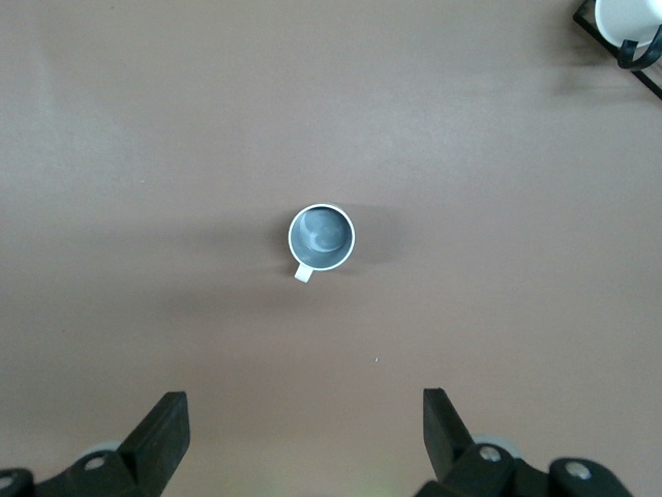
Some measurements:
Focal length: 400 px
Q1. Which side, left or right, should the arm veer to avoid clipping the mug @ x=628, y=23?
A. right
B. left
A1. B.

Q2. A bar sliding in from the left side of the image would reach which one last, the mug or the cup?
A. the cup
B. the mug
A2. B.

